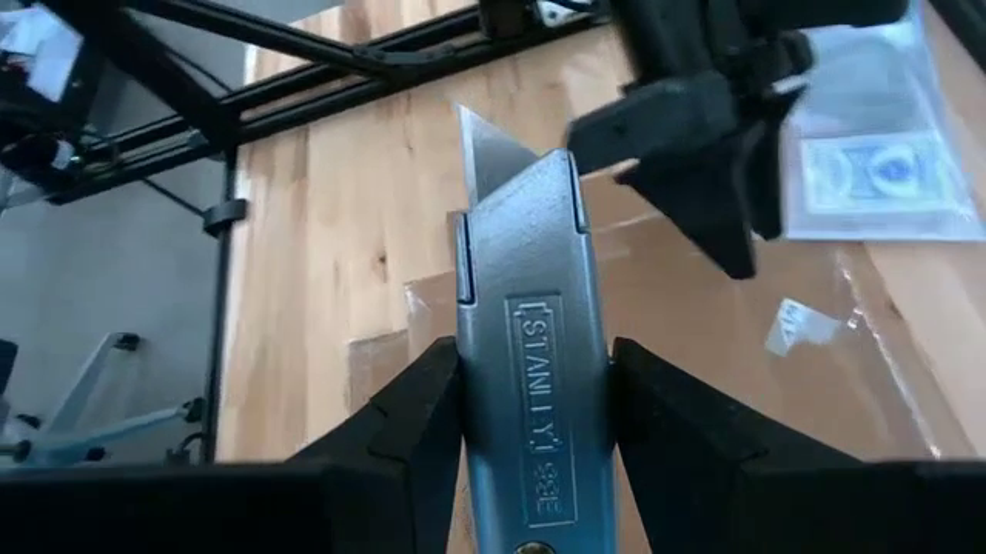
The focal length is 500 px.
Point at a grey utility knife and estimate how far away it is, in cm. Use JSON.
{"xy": [530, 308], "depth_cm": 9.3}
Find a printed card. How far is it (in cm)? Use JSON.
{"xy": [863, 154], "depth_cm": 39.3}
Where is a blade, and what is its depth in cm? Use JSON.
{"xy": [486, 154], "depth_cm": 10.6}
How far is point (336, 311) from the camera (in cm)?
48.7
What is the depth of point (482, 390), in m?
0.091
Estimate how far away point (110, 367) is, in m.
1.535
